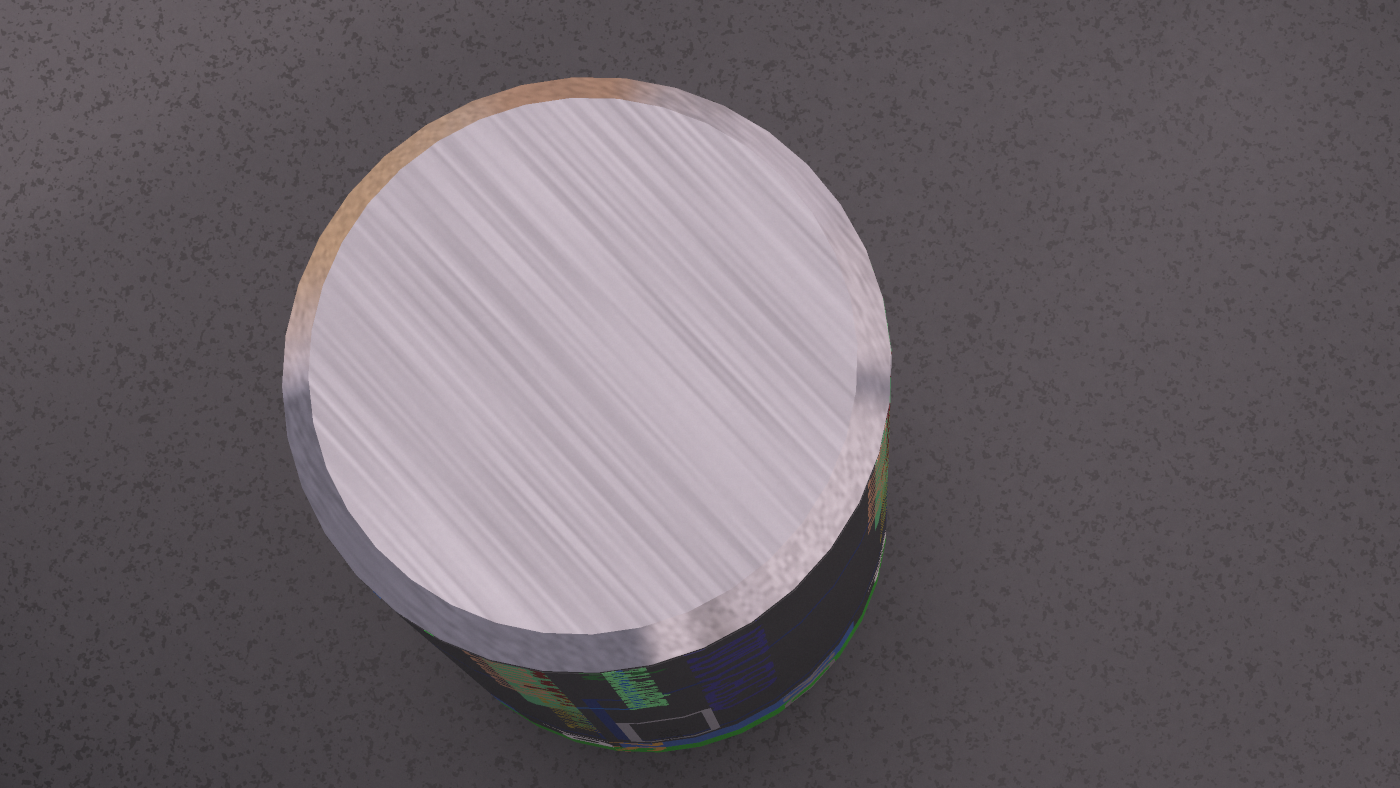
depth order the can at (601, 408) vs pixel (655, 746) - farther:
Pixel (655, 746)
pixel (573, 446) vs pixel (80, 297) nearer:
Pixel (573, 446)
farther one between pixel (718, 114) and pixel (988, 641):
Pixel (988, 641)
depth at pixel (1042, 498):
44.1 centimetres
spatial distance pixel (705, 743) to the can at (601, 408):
10.7 centimetres
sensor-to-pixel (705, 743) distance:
42.8 centimetres
